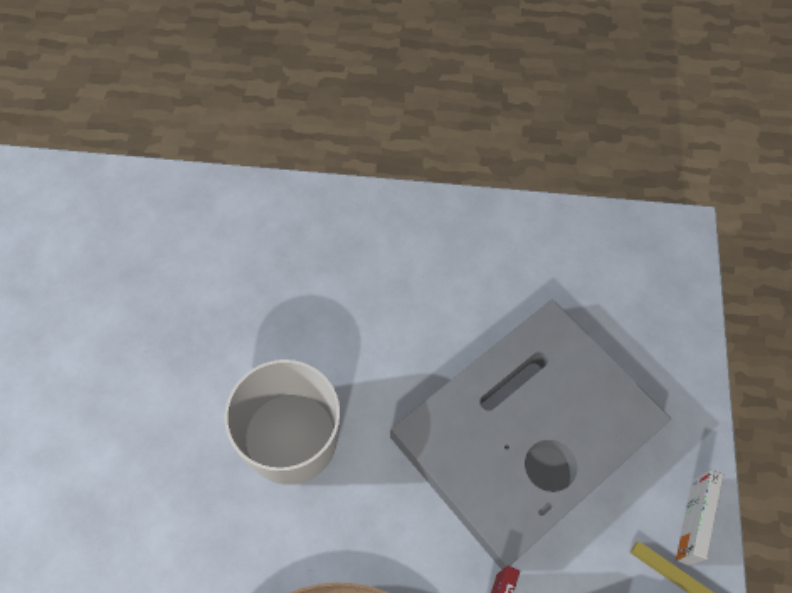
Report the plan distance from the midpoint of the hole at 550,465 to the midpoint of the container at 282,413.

0.247m

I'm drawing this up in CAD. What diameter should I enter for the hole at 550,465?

0.049m

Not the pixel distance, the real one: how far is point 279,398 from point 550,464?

0.271m

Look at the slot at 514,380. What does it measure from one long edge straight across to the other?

0.016m

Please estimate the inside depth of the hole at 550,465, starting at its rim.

0.029m

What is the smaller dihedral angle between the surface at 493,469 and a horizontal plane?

0 deg

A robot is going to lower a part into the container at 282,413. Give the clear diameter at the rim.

0.096m

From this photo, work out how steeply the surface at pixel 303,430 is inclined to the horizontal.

0 deg

